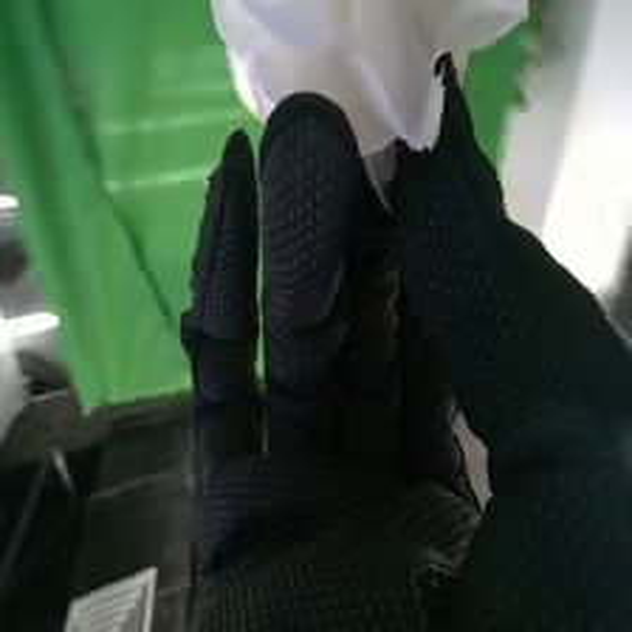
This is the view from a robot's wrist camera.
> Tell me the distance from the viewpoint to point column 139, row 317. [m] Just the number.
1.32
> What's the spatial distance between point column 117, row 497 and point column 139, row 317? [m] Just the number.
1.66
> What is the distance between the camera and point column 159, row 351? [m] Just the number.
1.43
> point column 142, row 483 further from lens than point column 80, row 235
yes
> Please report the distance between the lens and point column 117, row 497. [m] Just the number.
2.50
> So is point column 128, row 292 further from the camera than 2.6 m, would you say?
no
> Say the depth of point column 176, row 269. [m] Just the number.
1.29
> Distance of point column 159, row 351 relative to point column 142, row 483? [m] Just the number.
1.49
